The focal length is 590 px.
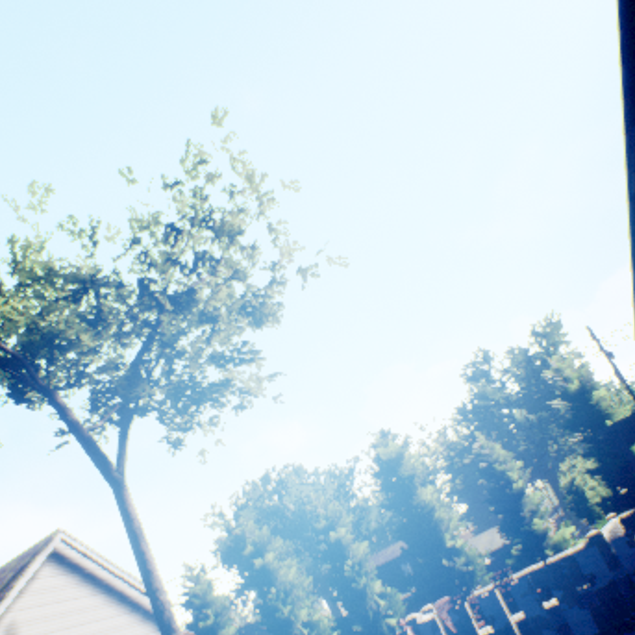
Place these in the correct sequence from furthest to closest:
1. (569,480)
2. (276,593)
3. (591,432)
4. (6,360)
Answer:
(569,480) → (276,593) → (591,432) → (6,360)

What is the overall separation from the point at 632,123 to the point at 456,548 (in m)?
25.8

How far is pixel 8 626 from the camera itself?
22.2 m

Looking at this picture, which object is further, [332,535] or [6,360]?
[332,535]

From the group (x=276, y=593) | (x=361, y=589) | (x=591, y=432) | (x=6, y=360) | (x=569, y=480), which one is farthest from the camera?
(x=569, y=480)

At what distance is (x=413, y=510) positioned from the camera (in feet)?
103

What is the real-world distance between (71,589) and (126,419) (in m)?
11.1

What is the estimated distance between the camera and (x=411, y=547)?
104ft

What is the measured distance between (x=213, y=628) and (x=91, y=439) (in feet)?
78.4

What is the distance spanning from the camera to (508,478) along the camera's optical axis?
101 feet

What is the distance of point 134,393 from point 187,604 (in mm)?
25258

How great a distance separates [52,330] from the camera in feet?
76.5

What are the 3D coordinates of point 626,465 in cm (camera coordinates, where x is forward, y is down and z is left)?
(2827, 749, -1544)

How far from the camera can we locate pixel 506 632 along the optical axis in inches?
124

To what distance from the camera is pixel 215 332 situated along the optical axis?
771 inches

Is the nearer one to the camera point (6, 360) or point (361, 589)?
point (6, 360)

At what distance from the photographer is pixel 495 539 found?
61.1 metres

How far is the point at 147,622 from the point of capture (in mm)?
27370

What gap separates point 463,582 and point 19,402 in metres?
23.1

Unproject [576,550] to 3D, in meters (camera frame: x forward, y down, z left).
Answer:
(14.25, 6.01, -6.63)

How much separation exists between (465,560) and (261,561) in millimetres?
12722

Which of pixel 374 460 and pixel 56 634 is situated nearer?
pixel 56 634

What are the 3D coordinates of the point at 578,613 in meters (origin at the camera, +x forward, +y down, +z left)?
(3.02, 1.63, -1.43)
